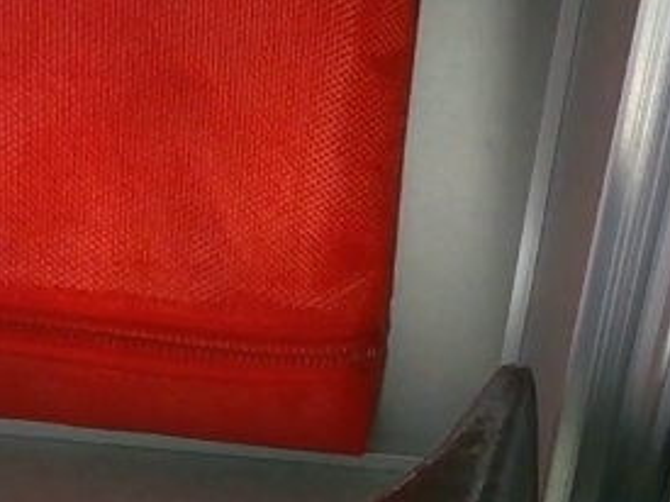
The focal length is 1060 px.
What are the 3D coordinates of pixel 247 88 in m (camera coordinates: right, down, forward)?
(-0.015, -0.031, 0.211)

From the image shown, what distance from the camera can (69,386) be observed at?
230 millimetres

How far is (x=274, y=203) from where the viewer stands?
21.8cm

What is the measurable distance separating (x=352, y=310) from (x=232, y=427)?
1.37 inches

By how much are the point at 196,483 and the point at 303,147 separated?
0.234ft

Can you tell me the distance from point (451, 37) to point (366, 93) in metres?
0.020

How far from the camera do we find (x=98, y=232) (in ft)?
0.722

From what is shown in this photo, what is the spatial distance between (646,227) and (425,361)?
11.5 centimetres

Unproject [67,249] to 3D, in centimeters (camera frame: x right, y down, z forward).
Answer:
(-4.9, 0.0, 22.1)

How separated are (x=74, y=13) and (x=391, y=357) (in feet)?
0.297

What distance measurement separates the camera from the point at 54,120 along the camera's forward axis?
212 mm

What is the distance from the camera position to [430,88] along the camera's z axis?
0.215 m

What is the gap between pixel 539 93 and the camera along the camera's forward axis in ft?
0.691

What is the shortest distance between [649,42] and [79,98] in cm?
12.2

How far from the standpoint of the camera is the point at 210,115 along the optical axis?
8.35 inches

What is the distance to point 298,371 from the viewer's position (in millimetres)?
227

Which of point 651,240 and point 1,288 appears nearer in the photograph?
point 651,240

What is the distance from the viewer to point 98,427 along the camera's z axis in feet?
0.764

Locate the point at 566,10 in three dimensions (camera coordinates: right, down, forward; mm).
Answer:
(46, -48, 205)
